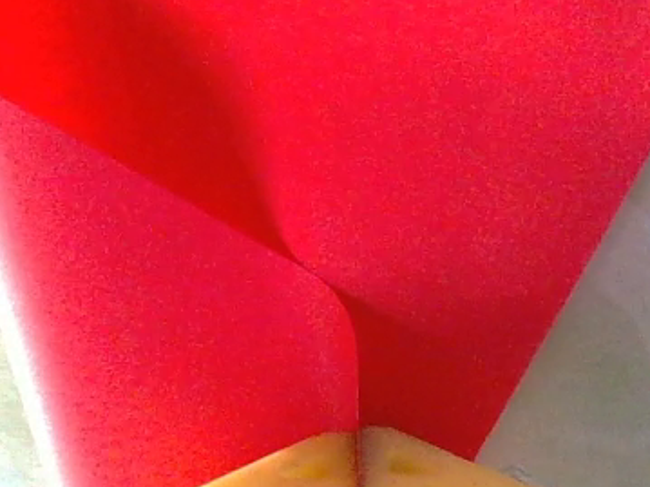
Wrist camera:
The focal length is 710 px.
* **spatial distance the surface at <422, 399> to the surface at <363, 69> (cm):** 4.3
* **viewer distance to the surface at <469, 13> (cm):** 8.4
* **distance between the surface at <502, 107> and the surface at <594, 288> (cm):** 2.5
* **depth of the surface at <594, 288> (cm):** 8.8
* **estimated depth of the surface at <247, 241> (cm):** 9.7
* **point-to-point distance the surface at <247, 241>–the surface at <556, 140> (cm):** 4.2
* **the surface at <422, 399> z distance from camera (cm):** 9.3
